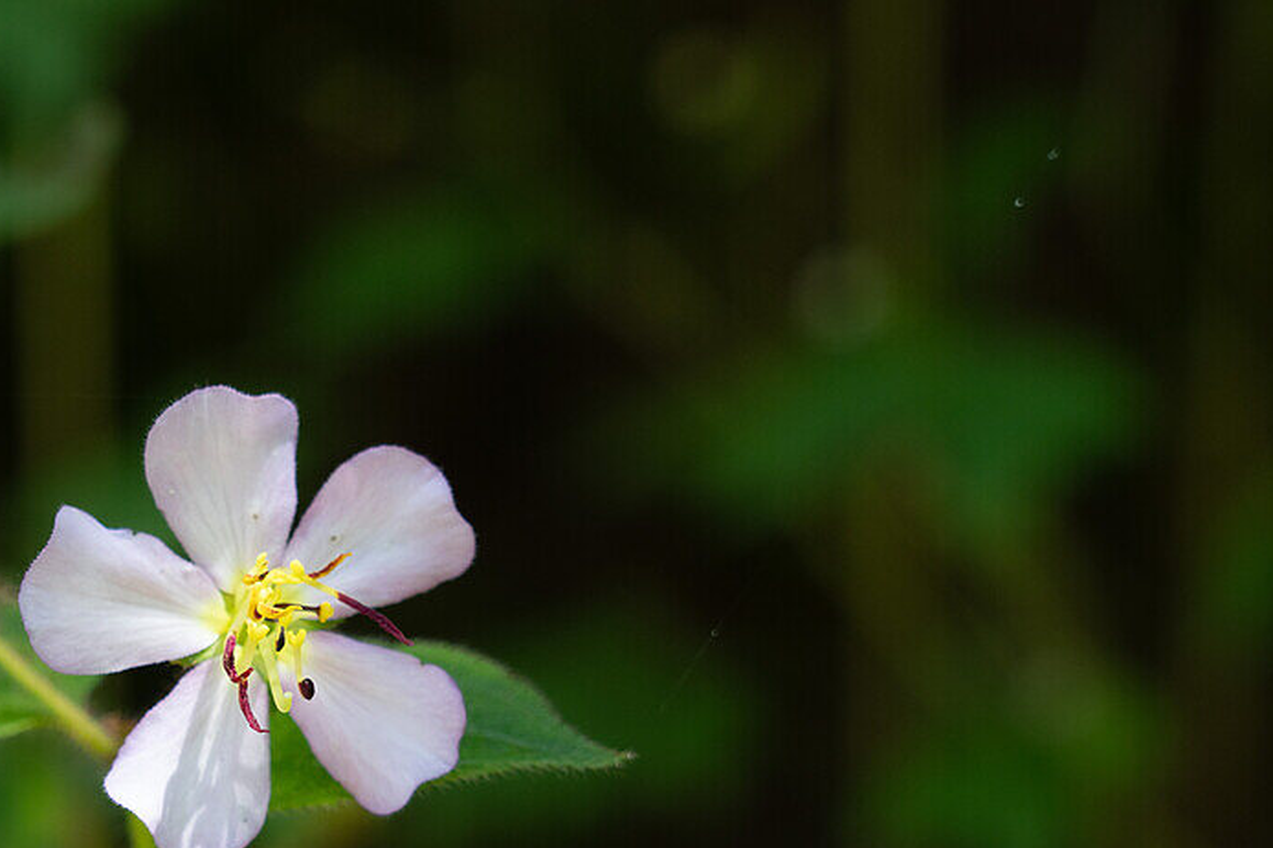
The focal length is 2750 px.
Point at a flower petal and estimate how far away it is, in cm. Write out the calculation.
Pixel: (226, 476)
Opposite edges: (217, 388), (233, 586)
Apparent size = √((233 − 217)² + (586 − 388)²) = 199 px
Physical size ≈ 1.1 cm
Depth = focal length × physical size ÷ apparent size = 2750 × 1.1 ÷ 199 = 15.2 cm
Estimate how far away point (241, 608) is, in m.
0.161
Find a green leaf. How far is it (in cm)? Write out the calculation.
Pixel: (485, 735)
Opposite edges: (276, 762), (626, 755)
Apparent size = √((626 − 276)² + (762 − 755)²) = 350 px
Physical size ≈ 2.0 cm
Depth = focal length × physical size ÷ apparent size = 2750 × 2.0 ÷ 350 = 15.7 cm
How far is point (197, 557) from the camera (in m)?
0.160
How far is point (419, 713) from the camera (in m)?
0.153
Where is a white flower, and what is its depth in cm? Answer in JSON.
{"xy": [255, 619], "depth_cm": 16.0}
